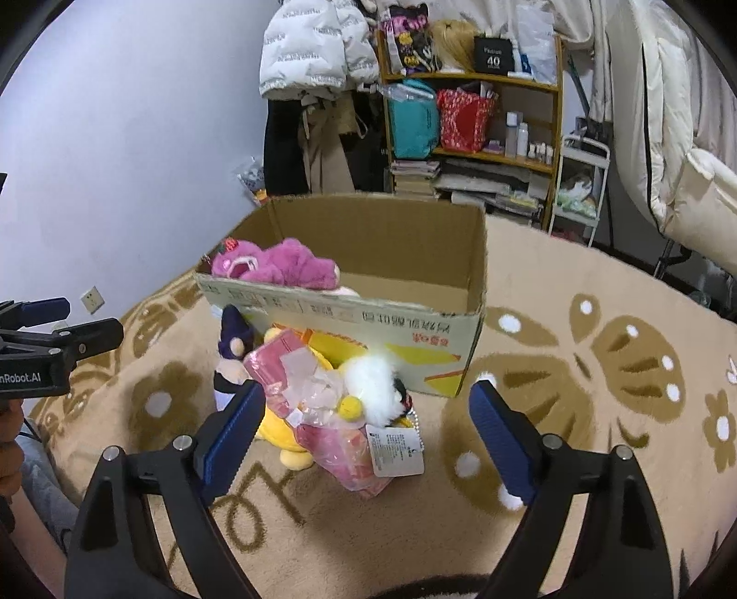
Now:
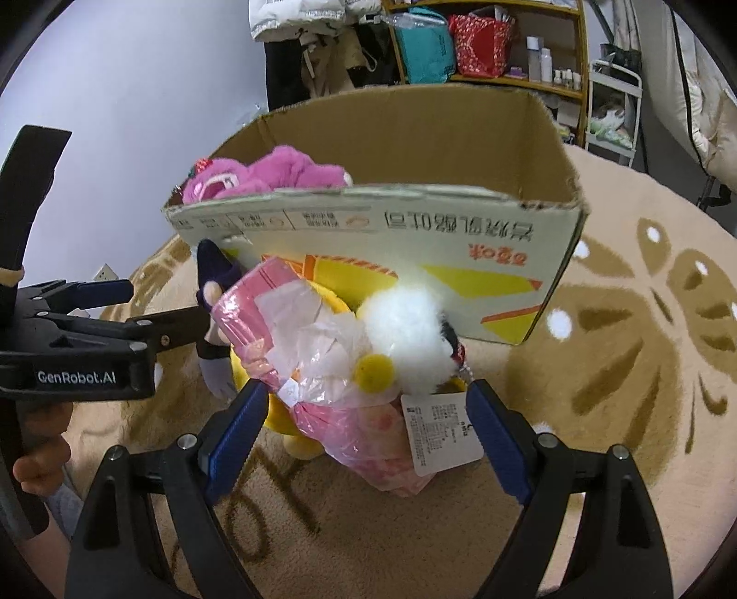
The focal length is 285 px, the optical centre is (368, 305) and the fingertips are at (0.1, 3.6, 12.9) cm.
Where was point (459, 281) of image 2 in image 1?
[407, 354]
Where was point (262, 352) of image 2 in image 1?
[279, 390]
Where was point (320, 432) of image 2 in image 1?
[312, 444]
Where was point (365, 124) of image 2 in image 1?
[352, 221]
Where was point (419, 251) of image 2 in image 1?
[382, 335]
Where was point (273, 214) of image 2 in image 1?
[290, 301]
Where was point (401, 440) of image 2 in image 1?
[365, 454]
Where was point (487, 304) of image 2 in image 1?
[427, 368]
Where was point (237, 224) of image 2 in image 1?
[260, 300]
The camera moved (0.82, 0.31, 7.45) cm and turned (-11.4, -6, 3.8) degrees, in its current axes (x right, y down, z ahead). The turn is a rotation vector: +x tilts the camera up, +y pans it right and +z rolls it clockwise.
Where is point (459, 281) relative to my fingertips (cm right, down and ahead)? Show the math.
In image 1: (407, 354)
Lens distortion: too large to triangulate
Estimated depth ≈ 12.6 cm
Right of the camera ≈ 4.2 cm
Down from the camera ≈ -1.1 cm
From the fingertips = (right, down, depth) - fingertips = (4.2, -1.1, 12.6) - (0.1, 3.6, 12.9) = (4.1, -4.7, -0.3) cm
Is that point where the fingertips would close? no
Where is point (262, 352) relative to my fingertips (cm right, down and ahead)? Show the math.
In image 1: (279, 390)
Lens distortion: small
Corrected for the turn = (279, 390) rotated by (11.4, 6, -3.8) degrees = (317, 334)
Shift in x = 317 - 262 = 55 px
Pixels from centre = 317 - 368 = -51 px
Depth = (focal length · move right - pixels from centre · move ahead) / shift = (285 · 0.82 - (-51) · 7.45) / 55 = (233.7 - (-379.95)) / 55 = 613.65 / 55 = 11.2 cm
Right of the camera ≈ -4.4 cm
Down from the camera ≈ 2.0 cm
From the fingertips = (right, down, depth) - fingertips = (-4.4, 2.0, 11.2) - (0.1, 3.6, 12.9) = (-4.5, -1.6, -1.7) cm
Is that point where the fingertips would close? no
